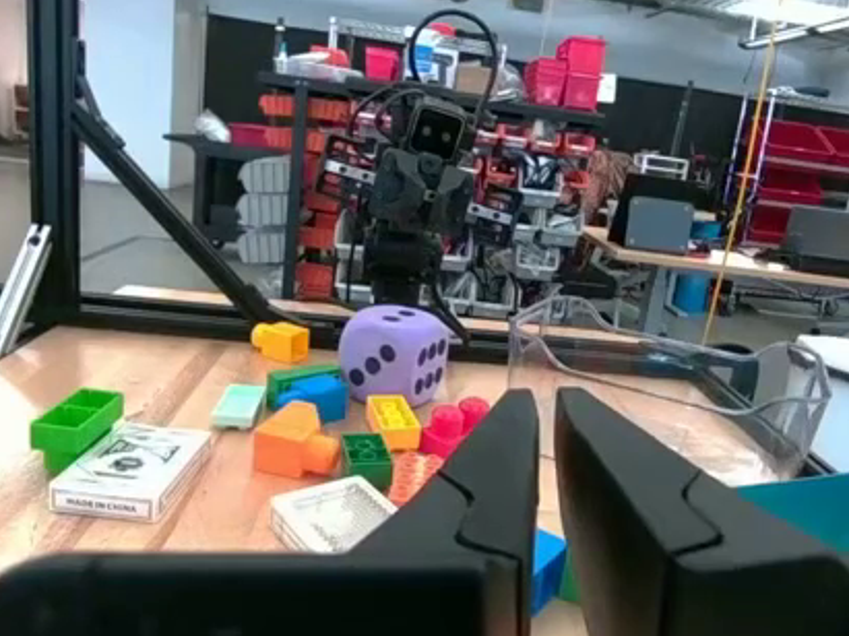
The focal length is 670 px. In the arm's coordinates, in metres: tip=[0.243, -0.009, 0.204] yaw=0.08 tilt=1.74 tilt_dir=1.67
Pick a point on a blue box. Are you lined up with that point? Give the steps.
Blue box: at (548, 583)
Spot straight below the gripper: below the image
Gap right in the image ≈ 0.053 m
Gap up in the image ≈ 0.238 m
Image right, in the arm's axes = (cos(yaw), sin(yaw)) = (cos(0.08), sin(0.08)) = (0.997, 0.080)
Image up, in the arm's axes = (-sin(yaw), cos(yaw)) = (-0.080, 0.997)
Move = gap right · image right + gap up · image up = 0.053 · (0.997, 0.080) + 0.238 · (-0.080, 0.997) = (0.034, 0.242) m
Goal = tip + move = (0.243, -0.009) + (0.034, 0.242) = (0.277, 0.233) m
Length of the move = √(0.034² + 0.242²) = 0.244 m
Lined up (within 0.02 m)? 0.244 ≥ 0.02, so no
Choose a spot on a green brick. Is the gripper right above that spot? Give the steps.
Green brick: at (364, 447)
Spot straight below the gripper: below the image
Gap right in the image ≈ -0.074 m
Gap up in the image ≈ 0.364 m
Image right, in the arm's axes = (cos(yaw), sin(yaw)) = (cos(0.08), sin(0.08)) = (0.997, 0.080)
Image up, in the arm's axes = (-sin(yaw), cos(yaw)) = (-0.080, 0.997)
Move = gap right · image right + gap up · image up = -0.074 · (0.997, 0.080) + 0.364 · (-0.080, 0.997) = (-0.103, 0.357) m
Goal = tip + move = (0.243, -0.009) + (-0.103, 0.357) = (0.140, 0.348) m
Length of the move = √((-0.103)² + 0.357²) = 0.372 m
Lined up (within 0.02 m)? 0.372 ≥ 0.02, so no
